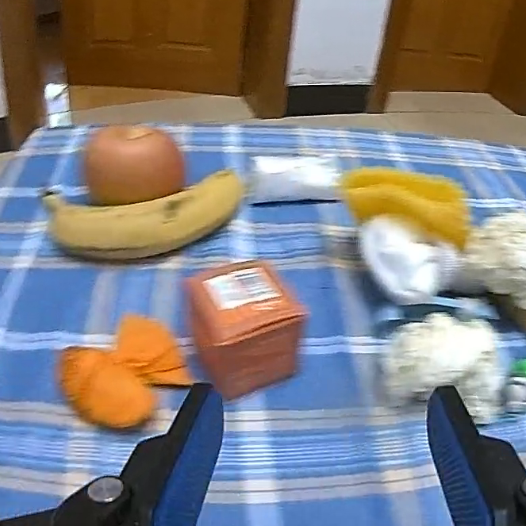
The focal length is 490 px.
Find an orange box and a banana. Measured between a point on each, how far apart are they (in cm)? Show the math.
Orange box: at (246, 320), depth ≈ 21.1 cm
Banana: at (153, 227), depth ≈ 28.3 cm
Difference across the image ≈ 8.6 cm
Depth difference = 28.3 - 21.1 = 7.2 cm
Distance = √(difference across the image² + depth difference²) = √(8.6² + 7.2²) = 11.2 cm
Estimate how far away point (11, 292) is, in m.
0.259
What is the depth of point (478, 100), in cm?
225.9
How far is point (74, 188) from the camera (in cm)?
34.5
